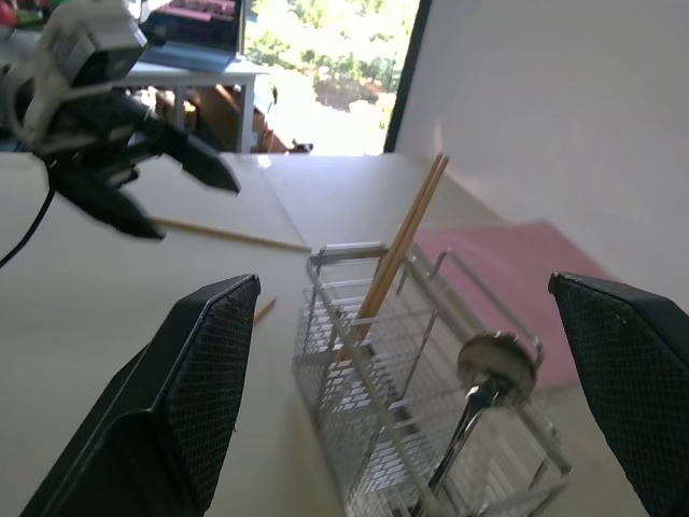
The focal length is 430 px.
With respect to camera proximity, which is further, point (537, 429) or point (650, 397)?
point (537, 429)

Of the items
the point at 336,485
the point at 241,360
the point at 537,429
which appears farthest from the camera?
the point at 336,485

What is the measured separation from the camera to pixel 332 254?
33.2 cm

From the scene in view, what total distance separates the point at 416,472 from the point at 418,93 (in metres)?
1.016

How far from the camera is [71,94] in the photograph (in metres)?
0.250

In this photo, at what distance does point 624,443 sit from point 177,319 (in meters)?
0.082

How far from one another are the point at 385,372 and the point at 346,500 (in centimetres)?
13.0

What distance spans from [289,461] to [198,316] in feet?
0.990

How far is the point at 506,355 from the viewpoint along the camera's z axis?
9.94 inches

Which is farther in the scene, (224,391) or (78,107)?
(78,107)

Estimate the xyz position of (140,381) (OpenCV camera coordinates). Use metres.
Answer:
(-0.029, 0.018, 0.061)

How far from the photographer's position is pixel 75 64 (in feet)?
0.765

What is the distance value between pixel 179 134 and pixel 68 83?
0.251 feet

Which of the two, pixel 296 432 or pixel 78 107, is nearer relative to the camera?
pixel 78 107

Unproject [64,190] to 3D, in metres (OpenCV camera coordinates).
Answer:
(-0.174, -0.043, 0.266)

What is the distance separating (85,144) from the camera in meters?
0.268

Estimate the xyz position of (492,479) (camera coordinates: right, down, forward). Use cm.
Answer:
(12.3, 17.8, 33.8)

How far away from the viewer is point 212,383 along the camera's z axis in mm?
73

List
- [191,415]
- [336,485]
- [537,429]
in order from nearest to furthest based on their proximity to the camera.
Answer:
[191,415] → [537,429] → [336,485]

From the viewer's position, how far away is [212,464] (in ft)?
0.237

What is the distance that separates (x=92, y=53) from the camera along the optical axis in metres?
0.226

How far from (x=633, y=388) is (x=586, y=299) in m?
0.021

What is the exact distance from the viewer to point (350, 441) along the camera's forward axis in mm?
347
